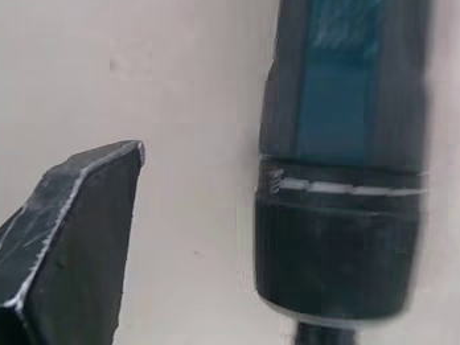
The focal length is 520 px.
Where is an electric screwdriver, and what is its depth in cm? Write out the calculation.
Position in the image: (339, 191)
Opposite edges: (267, 82), (426, 93)
Size in the image = sqrt((426 - 267)^2 + (93 - 82)^2) = 159 px
Actual size ≈ 3.5 cm
Depth = focal length * actual size / size in the image = 520 * 3.5 / 159 = 11.4 cm
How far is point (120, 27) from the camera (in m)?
0.15
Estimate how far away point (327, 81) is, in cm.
10.6
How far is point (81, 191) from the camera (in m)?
0.07
